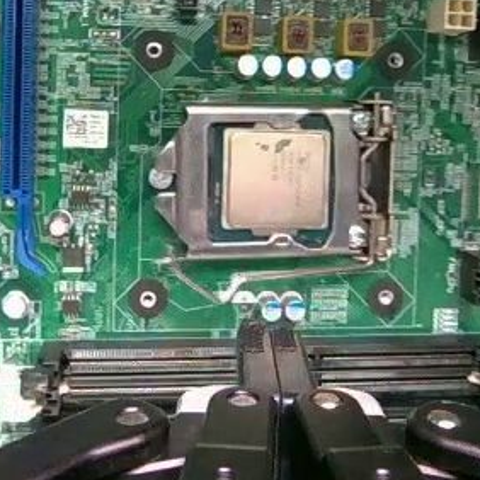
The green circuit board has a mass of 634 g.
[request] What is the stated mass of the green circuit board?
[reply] 634 g
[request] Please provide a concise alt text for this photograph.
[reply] A black robotic gripper is positioned over a green circuit board with a processor seated in a metal socket.
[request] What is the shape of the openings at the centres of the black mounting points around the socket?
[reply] Round
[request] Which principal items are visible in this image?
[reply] Motherboard, processor, metal socket frame, capacitors, memory slots, blue expansion slot, gripper
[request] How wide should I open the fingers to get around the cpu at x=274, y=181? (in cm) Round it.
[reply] The cpu at x=274, y=181: about 3 centimetres.
